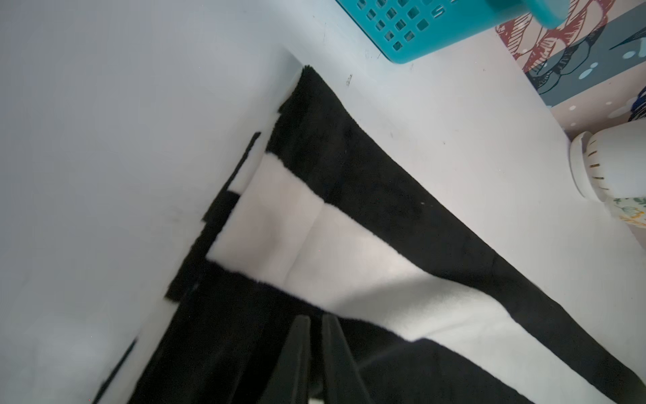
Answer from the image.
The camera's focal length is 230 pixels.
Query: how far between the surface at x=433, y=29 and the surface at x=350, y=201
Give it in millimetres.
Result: 133 millimetres
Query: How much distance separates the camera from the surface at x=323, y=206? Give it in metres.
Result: 0.153 metres
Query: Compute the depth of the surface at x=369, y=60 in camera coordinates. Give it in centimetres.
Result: 20.2 centimetres
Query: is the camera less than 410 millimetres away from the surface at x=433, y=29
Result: yes
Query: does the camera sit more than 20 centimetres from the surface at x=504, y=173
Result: yes
